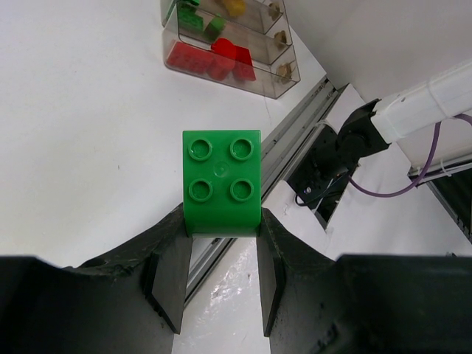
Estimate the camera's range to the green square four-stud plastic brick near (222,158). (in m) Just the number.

0.115

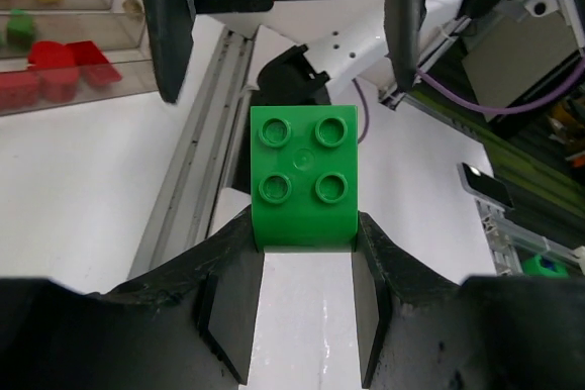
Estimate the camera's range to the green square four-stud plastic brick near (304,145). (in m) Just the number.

0.125

